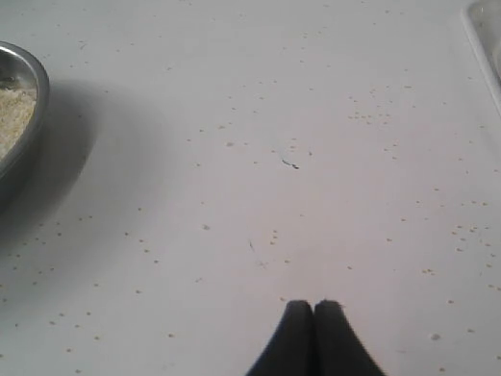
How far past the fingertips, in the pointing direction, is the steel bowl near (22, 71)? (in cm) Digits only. 27.7
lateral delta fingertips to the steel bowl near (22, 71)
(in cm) 21.8 to the left
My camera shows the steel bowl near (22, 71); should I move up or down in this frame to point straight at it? up
